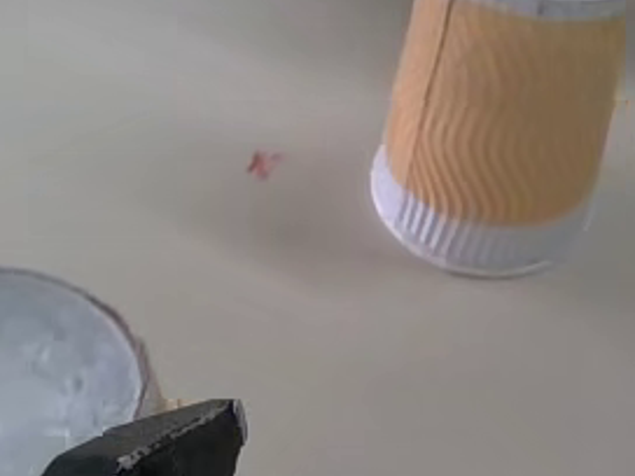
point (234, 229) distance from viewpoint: 28.0 cm
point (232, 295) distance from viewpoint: 26.4 cm
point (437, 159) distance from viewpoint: 25.5 cm
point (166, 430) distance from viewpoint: 8.8 cm
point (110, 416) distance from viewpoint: 13.6 cm
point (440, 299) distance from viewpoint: 26.6 cm
